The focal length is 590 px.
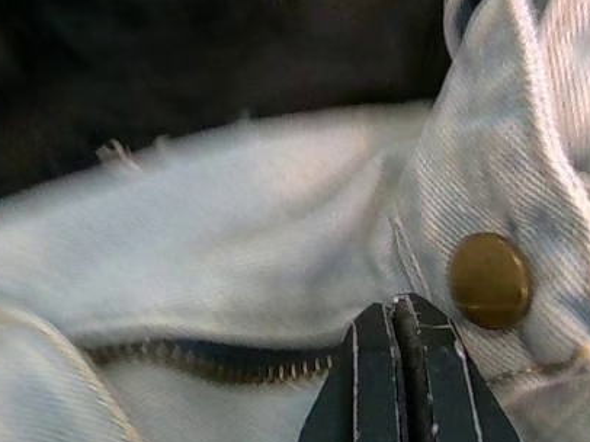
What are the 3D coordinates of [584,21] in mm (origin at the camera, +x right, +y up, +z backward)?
(49, 34, -95)

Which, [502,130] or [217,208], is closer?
[502,130]

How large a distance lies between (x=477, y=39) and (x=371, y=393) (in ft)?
0.208

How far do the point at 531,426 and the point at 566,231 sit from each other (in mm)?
35

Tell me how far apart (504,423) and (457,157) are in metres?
0.047

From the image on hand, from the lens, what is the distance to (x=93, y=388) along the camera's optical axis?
10.8 centimetres

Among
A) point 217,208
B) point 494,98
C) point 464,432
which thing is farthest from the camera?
point 217,208

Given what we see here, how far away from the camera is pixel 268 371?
109 millimetres

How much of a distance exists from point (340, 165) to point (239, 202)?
24 millimetres

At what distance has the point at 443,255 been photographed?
0.097 m

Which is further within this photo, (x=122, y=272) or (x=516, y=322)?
(x=122, y=272)

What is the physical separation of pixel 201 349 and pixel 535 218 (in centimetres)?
6.5

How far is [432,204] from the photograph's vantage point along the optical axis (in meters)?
0.102

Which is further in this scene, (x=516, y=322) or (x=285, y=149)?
(x=285, y=149)

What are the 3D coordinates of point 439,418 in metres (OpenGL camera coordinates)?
(0.017, -0.023, -0.067)

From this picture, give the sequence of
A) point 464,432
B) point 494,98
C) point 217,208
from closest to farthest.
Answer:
1. point 464,432
2. point 494,98
3. point 217,208

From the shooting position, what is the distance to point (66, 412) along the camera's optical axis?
0.107 m

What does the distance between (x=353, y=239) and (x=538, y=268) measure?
0.141 feet

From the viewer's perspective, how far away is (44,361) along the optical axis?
0.113 meters

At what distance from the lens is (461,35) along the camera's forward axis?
115mm

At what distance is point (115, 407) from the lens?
10.6cm

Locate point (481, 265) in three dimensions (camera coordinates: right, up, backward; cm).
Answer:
(2.9, -0.7, -8.8)

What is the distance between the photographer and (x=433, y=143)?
4.13 inches
